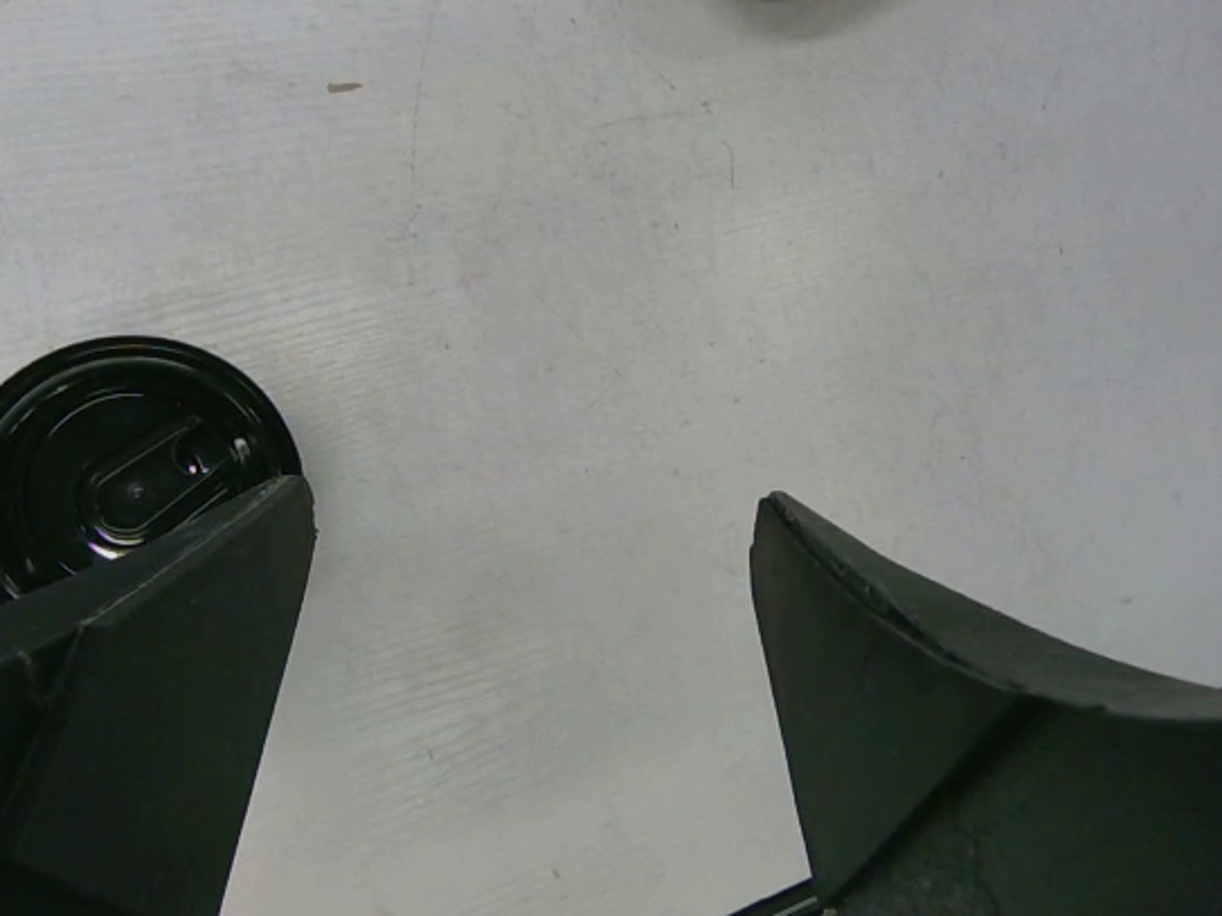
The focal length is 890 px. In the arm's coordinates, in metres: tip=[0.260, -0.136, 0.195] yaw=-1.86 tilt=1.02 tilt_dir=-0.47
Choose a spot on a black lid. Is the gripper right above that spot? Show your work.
Black lid: at (120, 437)
Going straight down, the gripper lands at: (411, 503)
Gap right in the image ≈ -0.090 m
Gap up in the image ≈ 0.019 m
Image right, in the arm's axes = (cos(yaw), sin(yaw)) = (cos(-1.86), sin(-1.86)) = (-0.285, -0.958)
Image up, in the arm's axes = (-sin(yaw), cos(yaw)) = (0.958, -0.285)
Move = gap right × image right + gap up × image up = -0.090 × (-0.285, -0.958) + 0.019 × (0.958, -0.285) = (0.044, 0.081) m
Target = tip + move = (0.260, -0.136) + (0.044, 0.081) = (0.304, -0.055) m
Length of the move = √(0.044² + 0.081²) = 0.092 m
Lined up (within 0.02 m)? 0.092 ≥ 0.02, so no
